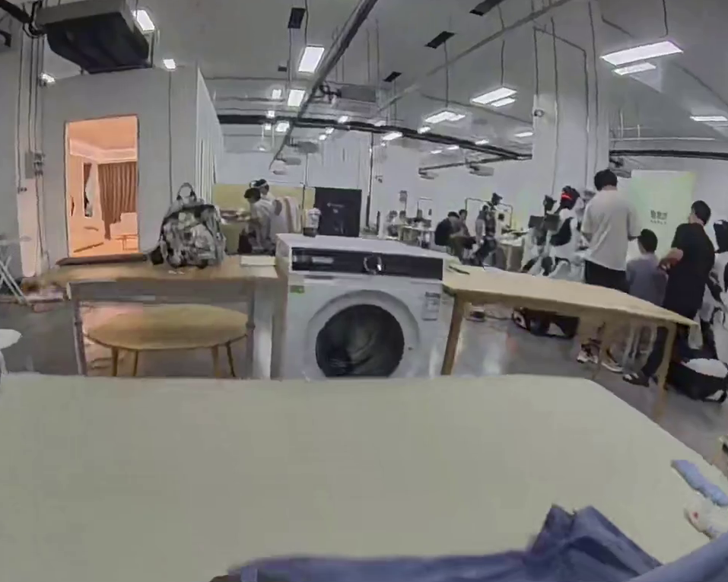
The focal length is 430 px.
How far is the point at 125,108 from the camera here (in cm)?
534.4

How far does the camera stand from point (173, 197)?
5.797 meters

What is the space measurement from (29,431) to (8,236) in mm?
5591

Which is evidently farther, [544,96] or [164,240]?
[544,96]

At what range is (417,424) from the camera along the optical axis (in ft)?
2.881

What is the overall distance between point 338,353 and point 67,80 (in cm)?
627.6

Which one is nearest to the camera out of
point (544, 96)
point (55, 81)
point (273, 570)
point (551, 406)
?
point (273, 570)

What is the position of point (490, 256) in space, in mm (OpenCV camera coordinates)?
(2080, -608, 7096)

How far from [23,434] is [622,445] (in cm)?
129.2

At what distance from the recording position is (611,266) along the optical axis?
3423 mm

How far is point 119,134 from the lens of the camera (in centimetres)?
573.2

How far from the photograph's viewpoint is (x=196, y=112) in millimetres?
5747

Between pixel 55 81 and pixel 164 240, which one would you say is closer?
pixel 164 240

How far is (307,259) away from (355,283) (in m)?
0.191

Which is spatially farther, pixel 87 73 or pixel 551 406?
pixel 87 73

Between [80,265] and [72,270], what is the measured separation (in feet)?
0.318

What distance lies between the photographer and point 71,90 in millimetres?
5027

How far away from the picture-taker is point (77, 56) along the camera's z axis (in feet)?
14.111

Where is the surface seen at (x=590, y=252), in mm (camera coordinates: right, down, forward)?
(1977, -411, 3551)

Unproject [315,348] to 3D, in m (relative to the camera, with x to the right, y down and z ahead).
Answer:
(-0.178, 0.212, 1.586)

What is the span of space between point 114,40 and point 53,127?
1809mm

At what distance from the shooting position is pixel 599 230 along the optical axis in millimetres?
3442

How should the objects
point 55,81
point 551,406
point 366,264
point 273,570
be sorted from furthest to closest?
1. point 55,81
2. point 366,264
3. point 551,406
4. point 273,570
